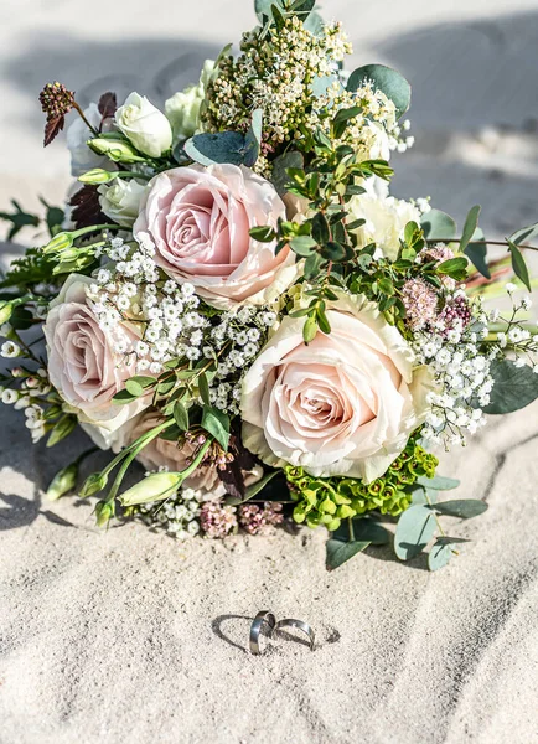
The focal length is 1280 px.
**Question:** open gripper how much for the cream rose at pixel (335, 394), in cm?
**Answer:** ~9.4 centimetres

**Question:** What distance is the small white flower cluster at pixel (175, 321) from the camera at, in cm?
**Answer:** ~65.7 centimetres

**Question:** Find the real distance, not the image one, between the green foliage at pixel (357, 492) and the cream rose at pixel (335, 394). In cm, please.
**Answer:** ~7.2 centimetres

